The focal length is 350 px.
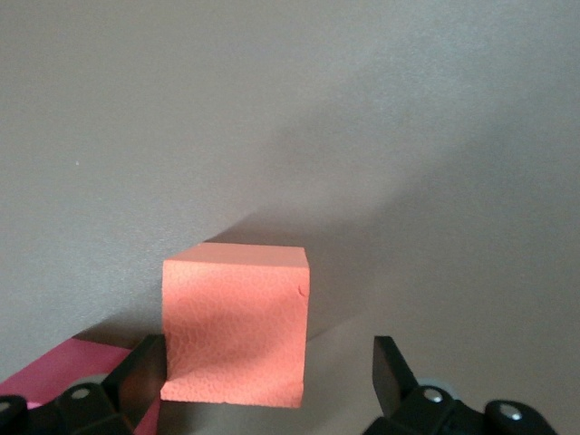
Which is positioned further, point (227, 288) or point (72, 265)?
point (72, 265)

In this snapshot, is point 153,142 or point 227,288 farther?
point 153,142

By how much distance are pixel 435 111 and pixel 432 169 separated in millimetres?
32

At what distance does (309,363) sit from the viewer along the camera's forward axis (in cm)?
20.8

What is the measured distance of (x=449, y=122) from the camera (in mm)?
199

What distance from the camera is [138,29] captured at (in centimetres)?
19.3

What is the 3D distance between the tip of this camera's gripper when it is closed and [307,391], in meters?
0.062

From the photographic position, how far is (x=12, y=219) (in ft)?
0.654

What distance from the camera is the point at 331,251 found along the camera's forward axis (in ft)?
0.666

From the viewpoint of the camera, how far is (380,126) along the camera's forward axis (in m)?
0.198

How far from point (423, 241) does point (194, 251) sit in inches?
5.04

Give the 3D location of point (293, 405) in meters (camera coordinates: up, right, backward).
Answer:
(-0.077, 0.000, -0.145)

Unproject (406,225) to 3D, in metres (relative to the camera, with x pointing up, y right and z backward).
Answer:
(-0.002, 0.066, -0.203)

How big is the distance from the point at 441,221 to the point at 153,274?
17.0 cm

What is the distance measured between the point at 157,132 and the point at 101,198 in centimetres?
4.9

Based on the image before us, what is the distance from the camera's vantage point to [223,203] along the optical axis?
0.200 m

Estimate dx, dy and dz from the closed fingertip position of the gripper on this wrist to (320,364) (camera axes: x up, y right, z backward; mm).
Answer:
(-23, 27, -44)

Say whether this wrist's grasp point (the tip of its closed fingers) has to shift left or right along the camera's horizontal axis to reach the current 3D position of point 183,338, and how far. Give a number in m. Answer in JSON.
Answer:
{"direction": "left", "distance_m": 0.034}

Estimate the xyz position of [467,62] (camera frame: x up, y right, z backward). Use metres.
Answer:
(0.090, 0.098, -0.197)

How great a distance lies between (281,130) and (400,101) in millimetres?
69

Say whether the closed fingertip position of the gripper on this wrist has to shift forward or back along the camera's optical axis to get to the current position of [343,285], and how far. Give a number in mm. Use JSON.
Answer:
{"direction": "forward", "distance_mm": 40}

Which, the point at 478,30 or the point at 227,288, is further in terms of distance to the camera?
the point at 478,30

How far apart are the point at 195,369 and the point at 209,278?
0.039 meters

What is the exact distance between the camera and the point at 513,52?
0.196 meters

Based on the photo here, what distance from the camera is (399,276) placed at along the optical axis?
20.5 cm
